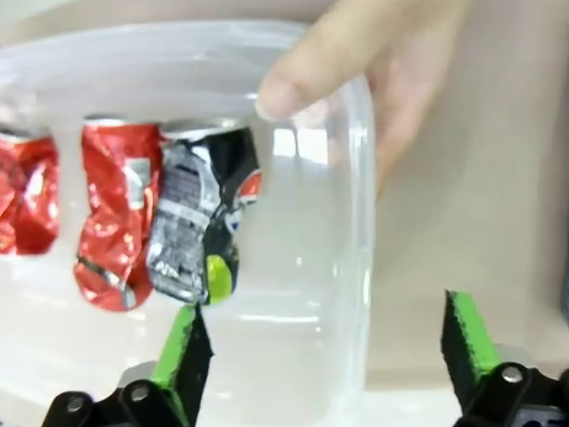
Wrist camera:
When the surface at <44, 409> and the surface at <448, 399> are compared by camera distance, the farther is the surface at <44, 409>.
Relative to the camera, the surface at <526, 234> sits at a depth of 0.35 m.
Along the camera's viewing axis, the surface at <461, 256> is 0.37 m out.
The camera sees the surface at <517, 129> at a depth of 0.33 m.
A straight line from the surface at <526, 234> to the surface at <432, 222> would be 0.09 m long.
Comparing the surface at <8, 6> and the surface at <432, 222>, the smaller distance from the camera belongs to the surface at <432, 222>.
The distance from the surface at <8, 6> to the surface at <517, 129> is 1.88 m.
